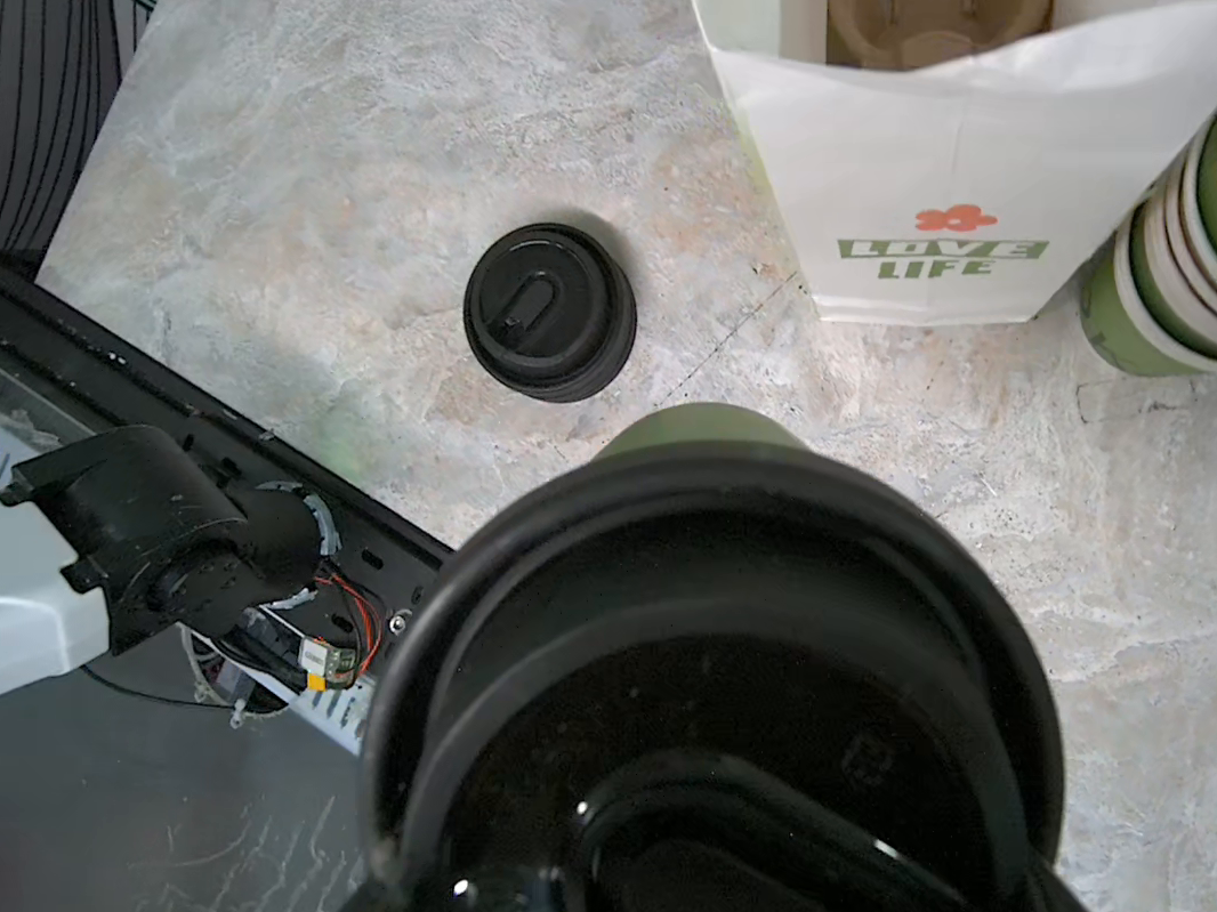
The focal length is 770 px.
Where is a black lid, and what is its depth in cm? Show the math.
Position in the image: (551, 314)
Edges: (470, 281), (632, 342)
Apparent span = √((632 - 470)² + (342 - 281)²) = 173 px
Real span ≈ 9.1 cm
Depth = focal length · real span / apparent span = 770 · 9.1 / 173 = 40.5 cm
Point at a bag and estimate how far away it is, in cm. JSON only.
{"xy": [954, 176], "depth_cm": 21.7}
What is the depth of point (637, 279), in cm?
44.1
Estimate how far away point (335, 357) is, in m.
0.471
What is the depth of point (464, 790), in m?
0.079
